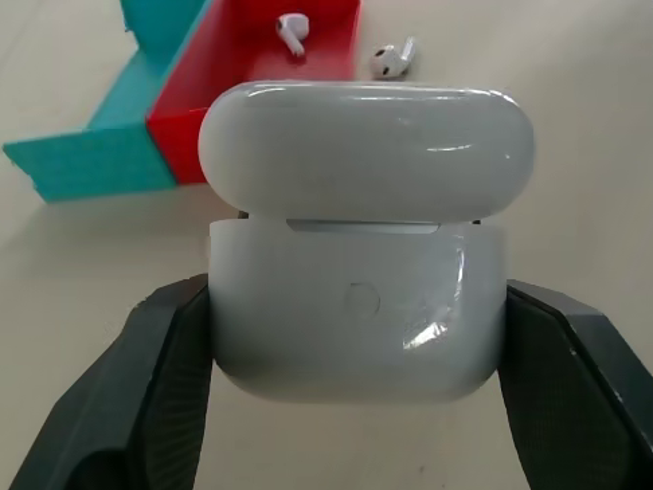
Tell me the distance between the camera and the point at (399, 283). 0.085 m
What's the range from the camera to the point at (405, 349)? 0.086 m
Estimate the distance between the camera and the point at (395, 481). 0.110 m
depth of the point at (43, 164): 0.267 m
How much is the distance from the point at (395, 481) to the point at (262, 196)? 0.069 m
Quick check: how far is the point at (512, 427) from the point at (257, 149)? 0.060 m
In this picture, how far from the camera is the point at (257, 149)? 0.081 m
